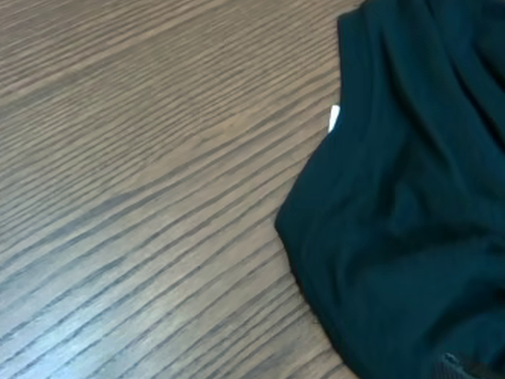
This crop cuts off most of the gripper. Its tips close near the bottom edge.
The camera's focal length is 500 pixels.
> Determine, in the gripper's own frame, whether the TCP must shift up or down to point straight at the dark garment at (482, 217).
down
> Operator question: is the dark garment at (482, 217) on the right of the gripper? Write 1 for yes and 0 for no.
1
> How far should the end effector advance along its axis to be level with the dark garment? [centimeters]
17.4 centimetres
